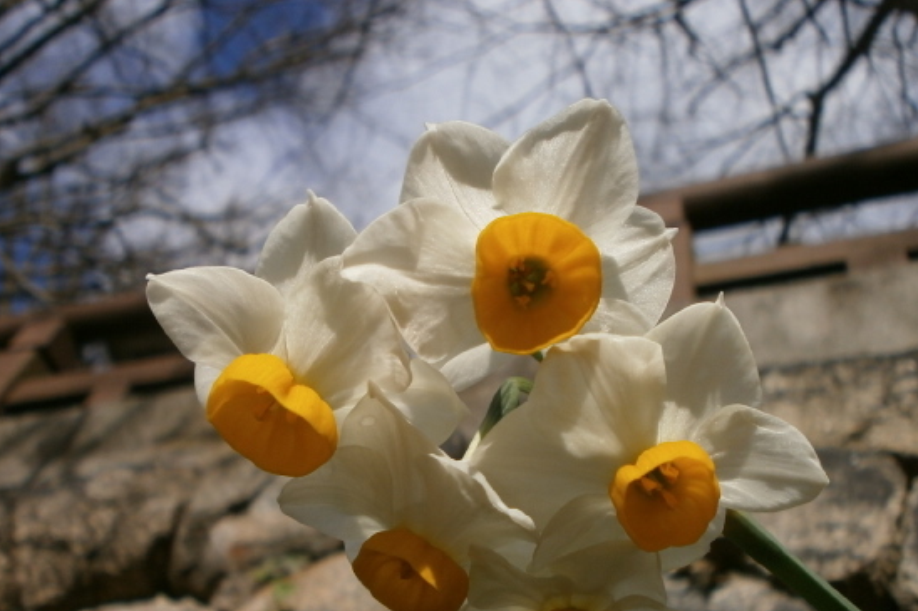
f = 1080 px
Depth reading at the cluster of narcissus flowers near (555, 457)?
It's 12.1 centimeters away.
What depth would a depth sensor at the camera report for the white narcissus flower near (647, 441)?
12.5 centimeters or so.
I want to know how far the white narcissus flower near (647, 441) is from the sunlit petal near (572, 168).
~3.4 centimeters
How far is the cluster of narcissus flowers near (555, 457) to the surface at (374, 422)?
Best guess: 2.1 centimeters.
